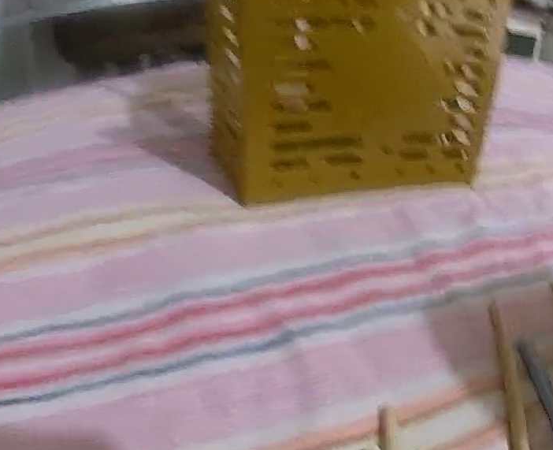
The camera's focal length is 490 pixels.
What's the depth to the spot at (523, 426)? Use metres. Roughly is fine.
about 0.15 m
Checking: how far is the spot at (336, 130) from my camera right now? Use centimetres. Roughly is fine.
about 24 cm
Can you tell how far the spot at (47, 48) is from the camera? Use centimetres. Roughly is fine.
about 93 cm
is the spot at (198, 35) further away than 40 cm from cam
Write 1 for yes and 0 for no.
1
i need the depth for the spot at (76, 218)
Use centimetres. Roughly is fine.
about 23 cm
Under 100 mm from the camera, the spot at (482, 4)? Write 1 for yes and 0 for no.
0
